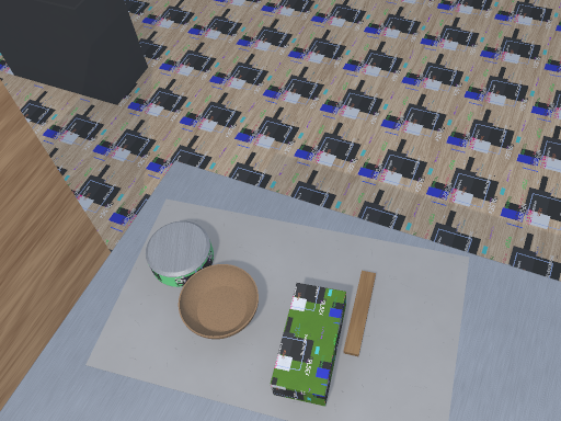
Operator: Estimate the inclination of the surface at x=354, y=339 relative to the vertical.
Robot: 89 degrees
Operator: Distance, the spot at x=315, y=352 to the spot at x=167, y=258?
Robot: 228 millimetres
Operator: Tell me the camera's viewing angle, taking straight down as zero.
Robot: 36 degrees
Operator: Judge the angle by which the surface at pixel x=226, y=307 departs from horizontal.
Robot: 0 degrees
